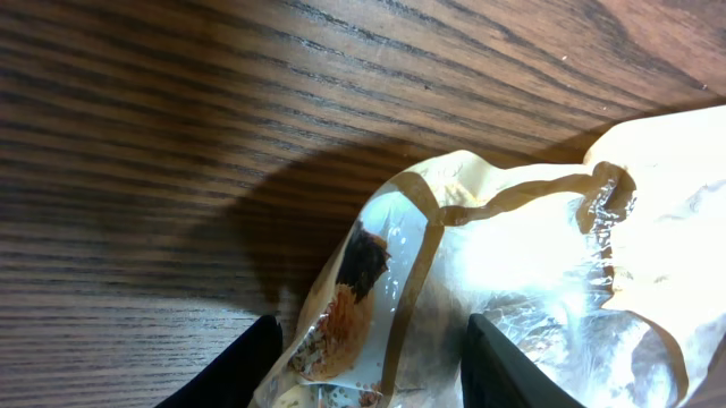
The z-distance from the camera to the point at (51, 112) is 7 centimeters.
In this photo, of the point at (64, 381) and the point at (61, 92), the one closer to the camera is the point at (61, 92).
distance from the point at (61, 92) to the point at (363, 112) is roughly 6 centimeters
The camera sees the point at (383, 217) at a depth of 8 centimeters.
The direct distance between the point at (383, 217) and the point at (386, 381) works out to 4 centimeters.
